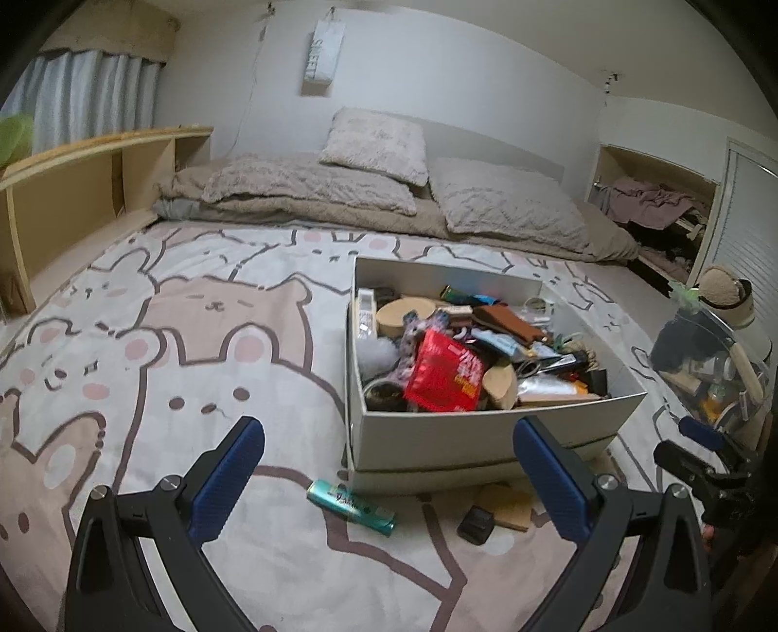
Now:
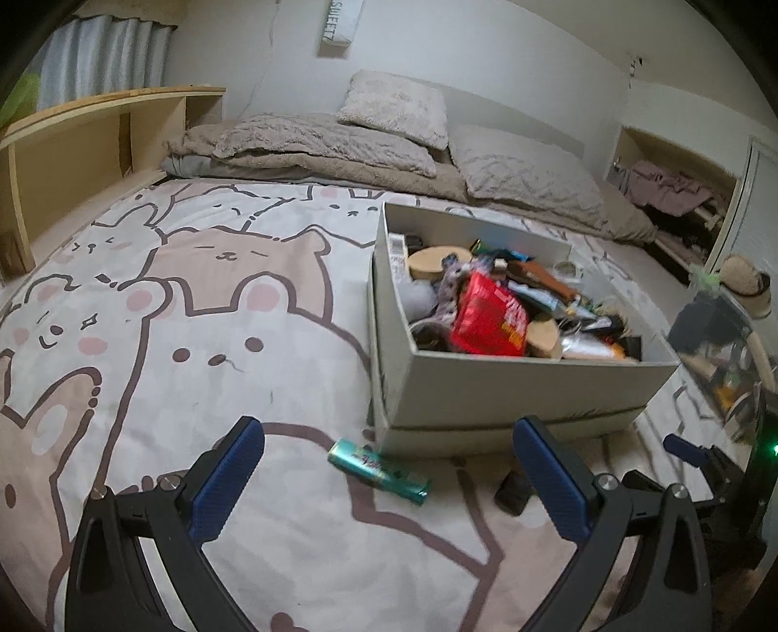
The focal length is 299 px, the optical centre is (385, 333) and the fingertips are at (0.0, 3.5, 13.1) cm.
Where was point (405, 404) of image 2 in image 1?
[364, 453]
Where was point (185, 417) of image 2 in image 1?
[184, 459]
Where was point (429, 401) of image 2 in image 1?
[386, 450]
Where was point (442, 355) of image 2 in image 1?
[391, 413]
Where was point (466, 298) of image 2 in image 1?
[420, 356]
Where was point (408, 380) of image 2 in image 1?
[363, 435]
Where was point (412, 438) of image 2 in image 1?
[378, 479]
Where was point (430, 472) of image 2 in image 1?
[396, 507]
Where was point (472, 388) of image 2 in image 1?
[423, 438]
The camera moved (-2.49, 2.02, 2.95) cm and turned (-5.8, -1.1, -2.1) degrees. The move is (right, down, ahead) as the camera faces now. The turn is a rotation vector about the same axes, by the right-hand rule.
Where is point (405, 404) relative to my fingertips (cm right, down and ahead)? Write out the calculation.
Same point in image 1: (364, 453)
Lens distortion: small
Without the rotation = (364, 453) rotated by (5.8, 1.1, 2.1) degrees = (367, 418)
Shift in x = 367 − 405 = -38 px
Pixels from centre = 367 − 385 = -18 px
Depth = (focal length × move right − pixels from centre × move ahead) / shift = (299 × (-2.49) − (-18) × 2.95) / (-38) = (-744.51 − (-53.1)) / (-38) = -691.41 / (-38) = 18.2 cm
Right of the camera ≈ 1.2 cm
Down from the camera ≈ 4.5 cm
From the fingertips = (right, down, depth) − fingertips = (1.2, 4.5, 18.2) − (0.0, 3.5, 13.1) = (1.2, 1.0, 5.1) cm
Between the fingers? no
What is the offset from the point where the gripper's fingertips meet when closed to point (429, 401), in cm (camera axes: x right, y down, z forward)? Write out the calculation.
Same point in image 1: (386, 450)
Lens distortion: small
Without the rotation = (386, 450) rotated by (5.8, 1.1, 2.1) degrees = (388, 416)
Shift in x = 388 − 429 = -41 px
Pixels from centre = 388 − 385 = 3 px
Depth = (focal length × move right − pixels from centre × move ahead) / shift = (299 × (-2.49) − 3 × 2.95) / (-41) = (-744.51 − 8.85) / (-41) = -753.36 / (-41) = 18.4 cm
Right of the camera = (x − centre x) × depth / focal length = (429 − 385) × 18.4 / 299 = 2.7 cm
Down from the camera = (y − centre y) × depth / focal length = (401 − 333) × 18.4 / 299 = 4.2 cm
From the fingertips = (right, down, depth) − fingertips = (2.7, 4.2, 18.4) − (0.0, 3.5, 13.1) = (2.7, 0.7, 5.3) cm
Between the fingers? no
